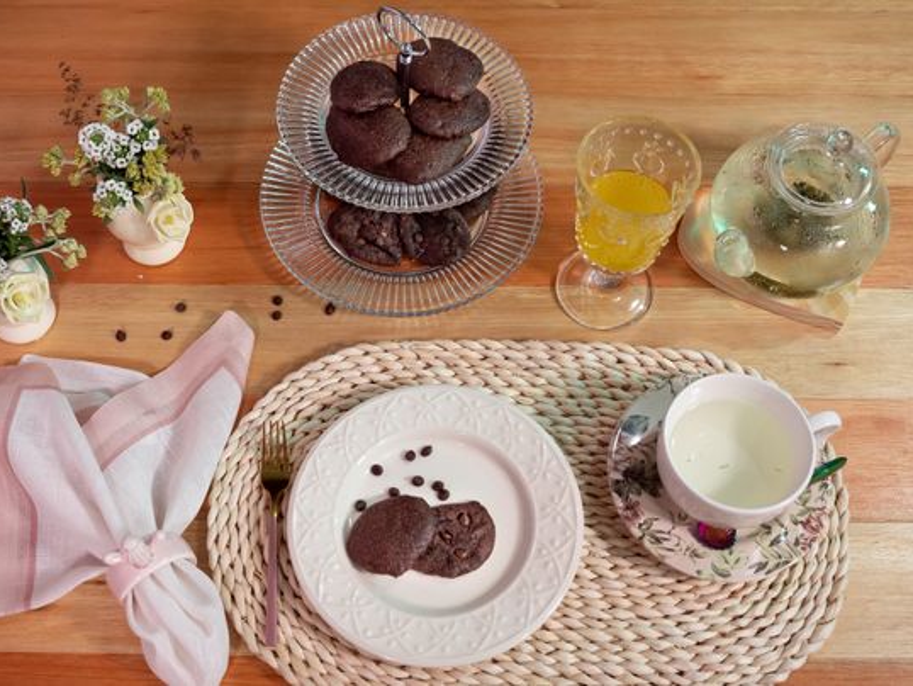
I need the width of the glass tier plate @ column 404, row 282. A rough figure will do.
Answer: about 198 mm
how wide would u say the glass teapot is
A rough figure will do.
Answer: about 152 mm
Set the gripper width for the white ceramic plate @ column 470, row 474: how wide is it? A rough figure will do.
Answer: about 196 mm
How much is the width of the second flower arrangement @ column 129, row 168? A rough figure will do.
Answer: about 89 mm
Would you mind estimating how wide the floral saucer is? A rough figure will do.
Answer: about 139 mm
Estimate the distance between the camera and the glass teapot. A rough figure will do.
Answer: about 1049 mm
